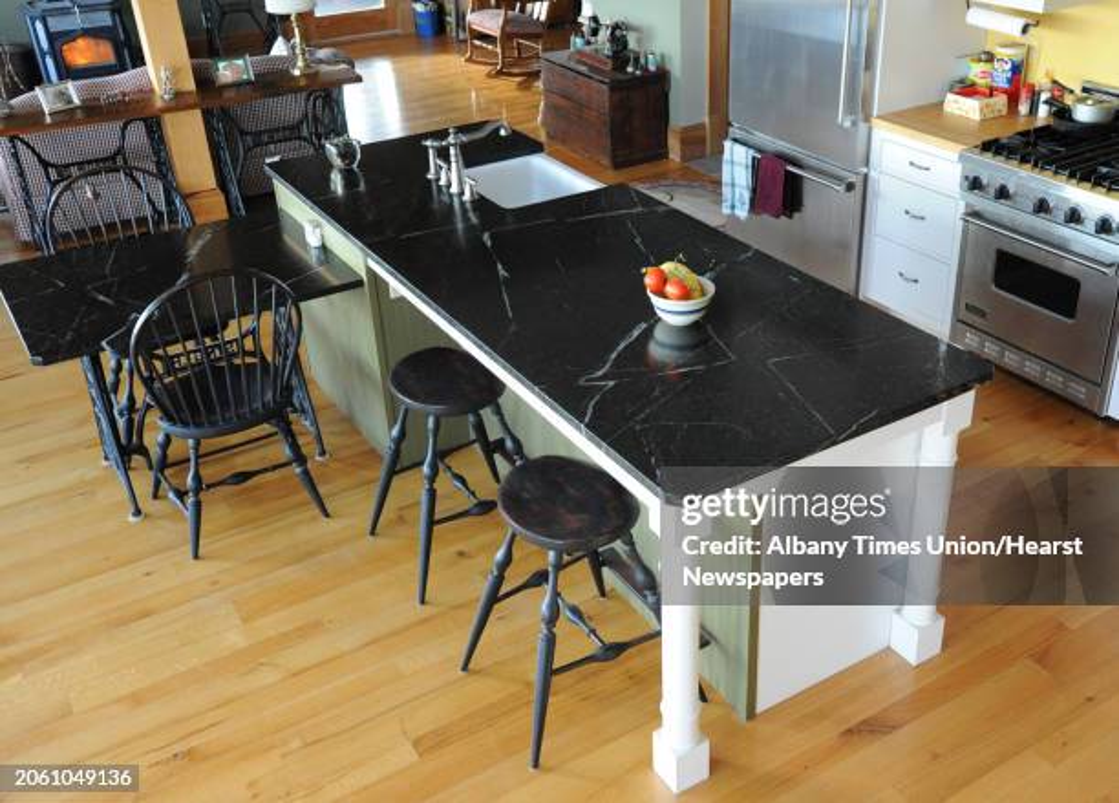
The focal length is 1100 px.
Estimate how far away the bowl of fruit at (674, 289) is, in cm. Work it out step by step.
Edges: (644, 289), (715, 289)
Physical size ~ 17.8 cm
Size in the image = 715 - 644 = 71 px
Depth = focal length * physical size / size in the image = 1100 * 17.8 / 71 = 275.8 cm
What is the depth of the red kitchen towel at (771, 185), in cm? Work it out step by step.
Edges: (774, 154), (767, 216)
Physical size ~ 28.2 cm
Size in the image = sqrt((774 - 767)**2 + (216 - 154)**2) = 62 px
Depth = focal length * physical size / size in the image = 1100 * 28.2 / 62 = 500.3 cm
